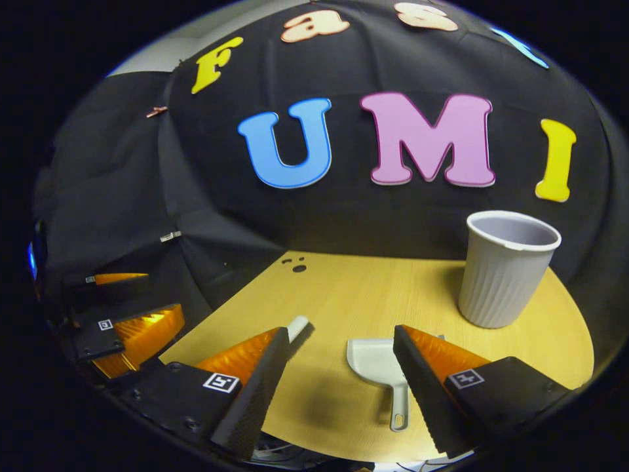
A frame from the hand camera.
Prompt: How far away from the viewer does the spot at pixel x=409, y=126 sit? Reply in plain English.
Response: It's about 320 mm away.

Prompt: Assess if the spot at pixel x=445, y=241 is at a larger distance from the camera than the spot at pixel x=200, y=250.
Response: nope

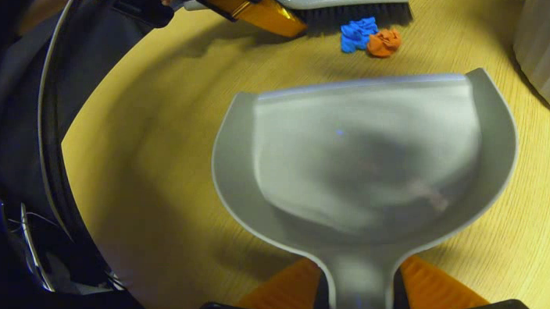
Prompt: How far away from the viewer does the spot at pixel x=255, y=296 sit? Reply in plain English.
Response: It's about 96 mm away.

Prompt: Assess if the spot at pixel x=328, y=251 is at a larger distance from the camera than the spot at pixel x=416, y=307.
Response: yep

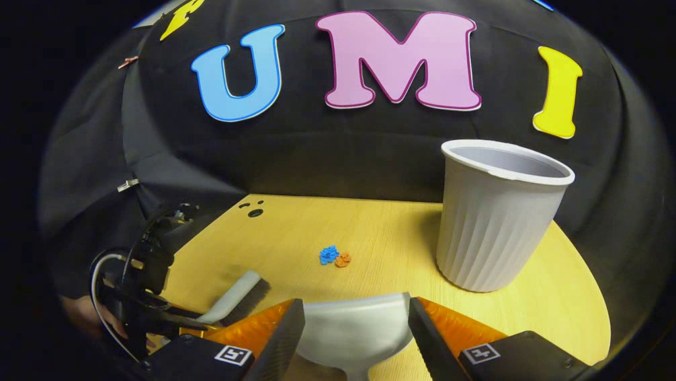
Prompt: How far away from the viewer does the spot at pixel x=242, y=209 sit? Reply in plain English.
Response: It's about 672 mm away.

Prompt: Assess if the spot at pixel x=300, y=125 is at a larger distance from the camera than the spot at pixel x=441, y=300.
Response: yep

